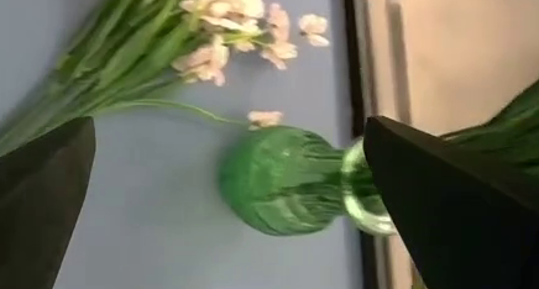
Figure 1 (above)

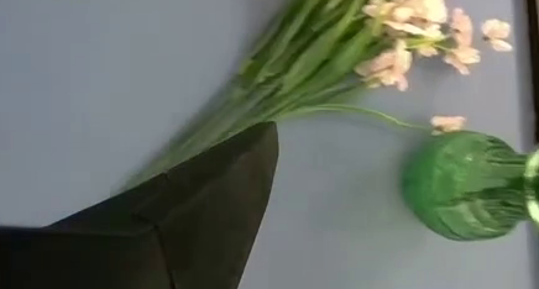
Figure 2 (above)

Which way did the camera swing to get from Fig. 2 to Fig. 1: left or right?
right
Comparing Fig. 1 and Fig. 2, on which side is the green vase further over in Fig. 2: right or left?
right
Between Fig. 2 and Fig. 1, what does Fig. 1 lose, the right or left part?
left
